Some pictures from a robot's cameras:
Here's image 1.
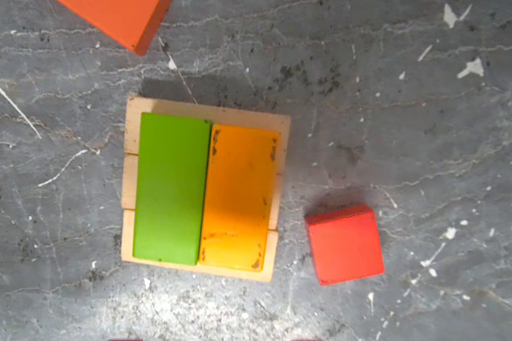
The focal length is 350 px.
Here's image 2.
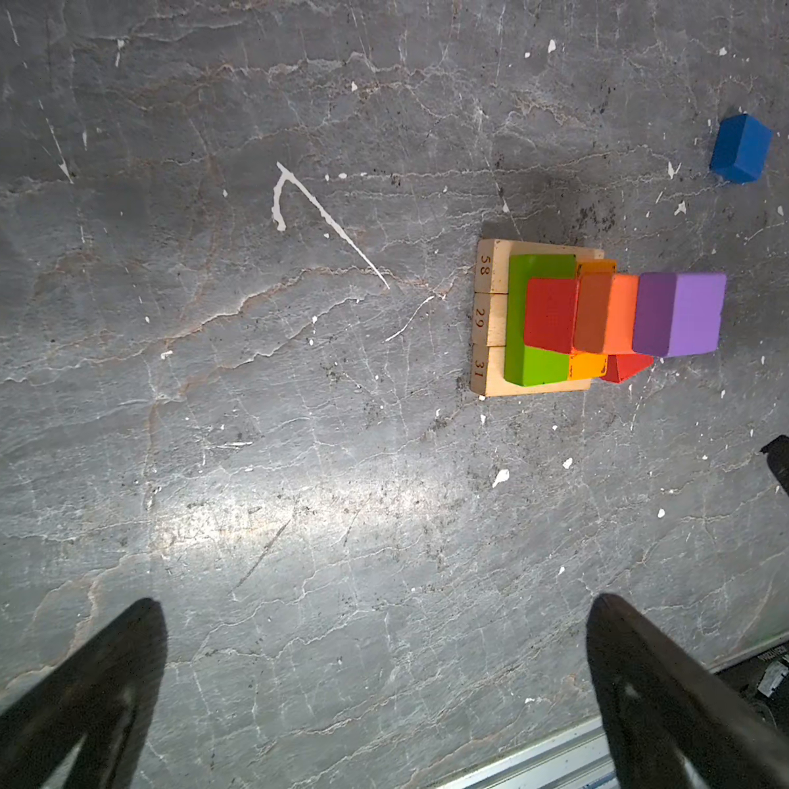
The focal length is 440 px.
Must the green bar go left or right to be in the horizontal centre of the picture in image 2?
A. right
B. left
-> B. left
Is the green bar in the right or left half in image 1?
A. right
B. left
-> B. left
